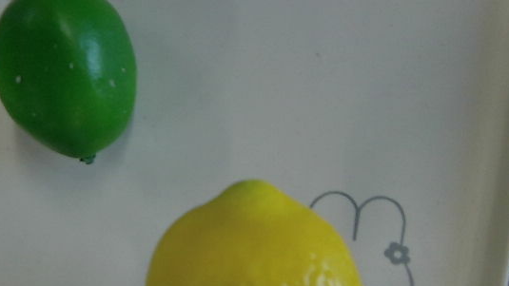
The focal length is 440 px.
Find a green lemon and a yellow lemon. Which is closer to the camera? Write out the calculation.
Green lemon: pixel (64, 65), depth: about 15.7 cm
Yellow lemon: pixel (256, 276), depth: about 12.6 cm
Compare the depths: 12.6 < 15.7
Answer: yellow lemon
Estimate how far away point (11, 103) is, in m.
0.164
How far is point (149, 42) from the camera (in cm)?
20.0
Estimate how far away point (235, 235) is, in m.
0.138
